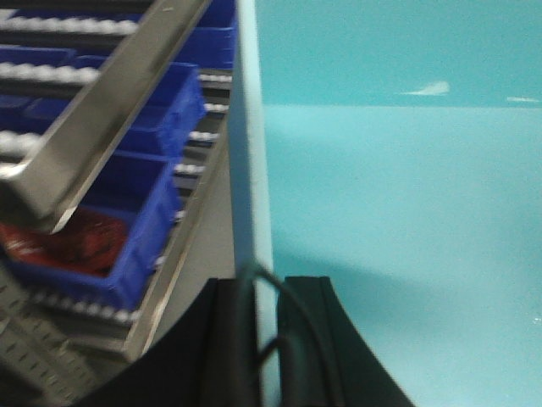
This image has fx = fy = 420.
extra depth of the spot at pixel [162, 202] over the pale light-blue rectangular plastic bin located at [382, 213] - 71 cm
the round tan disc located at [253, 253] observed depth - no round tan disc visible
